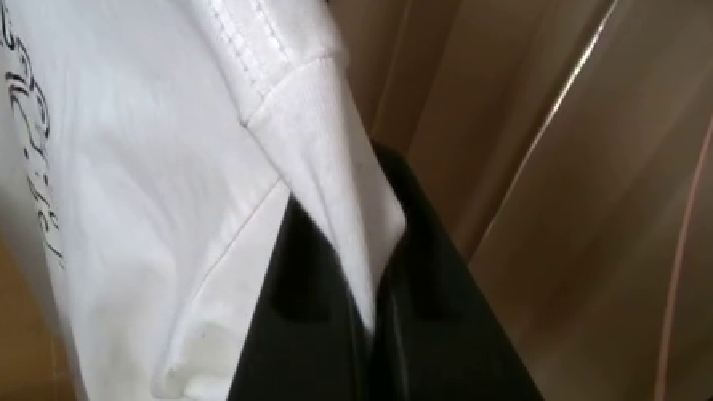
* **viewer distance to the spot at (x=553, y=310):** 0.885 m.
* **viewer distance to the spot at (x=478, y=186):** 0.955 m.
* **viewer distance to the spot at (x=691, y=292):** 0.657 m.
* **viewer distance to the spot at (x=585, y=217):** 0.765 m.
